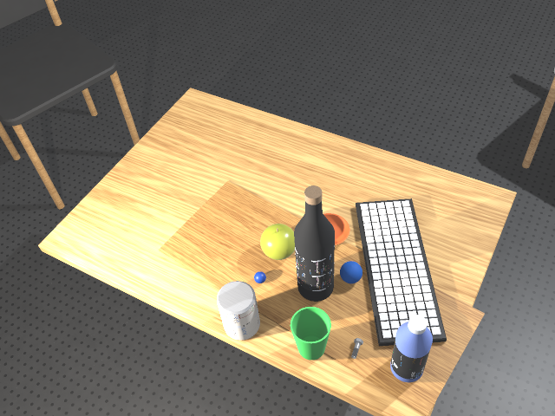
Query: Under 2m from the camera, point (413, 282)?
1: No
2: Yes
Result: 2
Query: For this image, is the keyboard at (397, 269) less than 0.7m away from the camera?
1: Yes
2: No
Result: 2
Query: Find the depth of the bottle at (315, 250).
1: 1.07m
2: 2.05m
Result: 1
Query: What is the depth value of the can at (238, 309)?
1: 2.35m
2: 5.07m
3: 1.08m
Result: 3
Query: The ball at (350, 272) is how far from the camera?
1: 1.20m
2: 0.68m
Result: 1
Query: Given point (174, 366) and point (492, 135), return the one farther from the camera.
1: point (492, 135)
2: point (174, 366)
Result: 1
